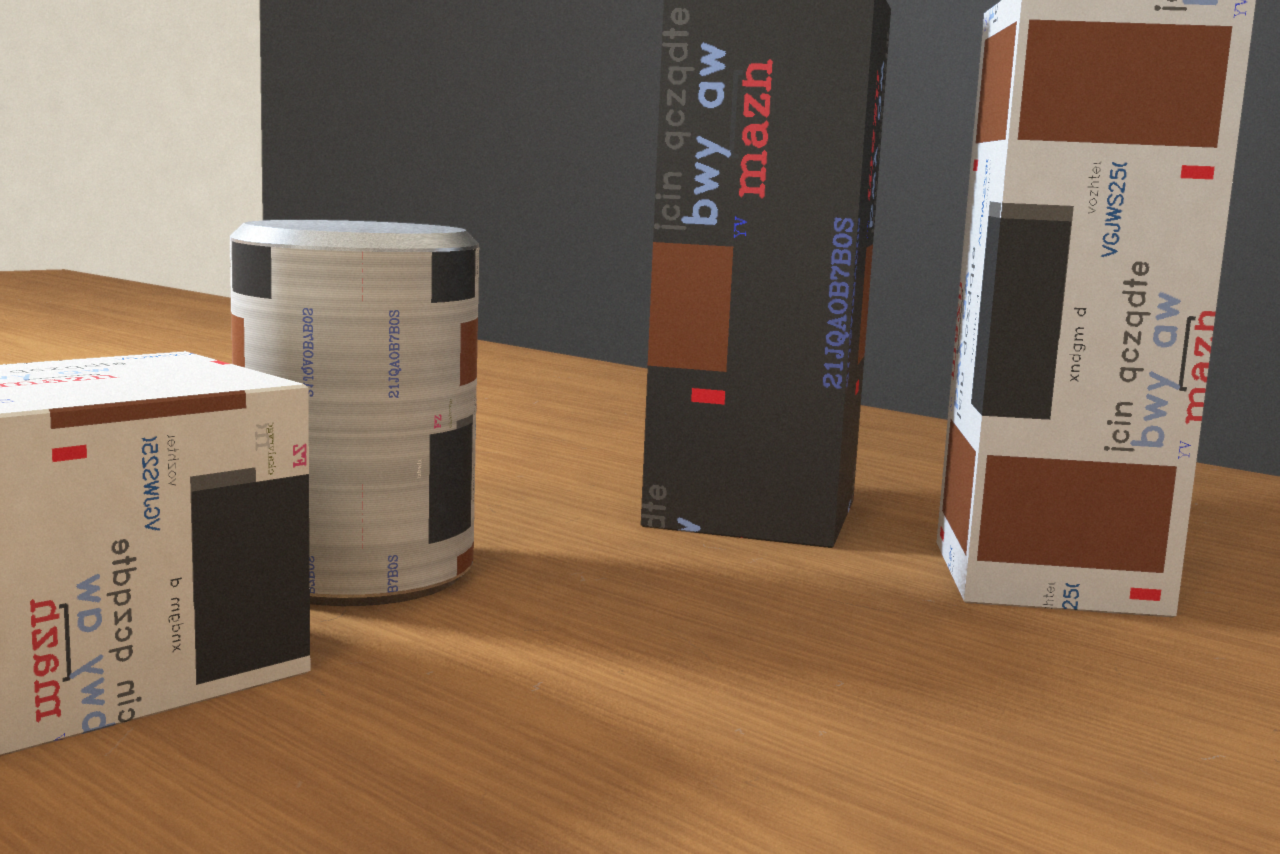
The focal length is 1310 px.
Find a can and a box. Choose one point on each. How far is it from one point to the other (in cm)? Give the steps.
Can: at (371, 391), depth ≈ 37.2 cm
Box: at (1089, 298), depth ≈ 39.3 cm
Difference in the image plane ≈ 21.4 cm
Depth difference = 39.3 − 37.2 = 2.1 cm
Distance = √(difference in the image plane² + depth difference²) = √(21.4² + 2.1²) = 21.5 cm
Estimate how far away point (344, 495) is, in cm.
37.7
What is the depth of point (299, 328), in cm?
36.8
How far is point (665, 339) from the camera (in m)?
0.471
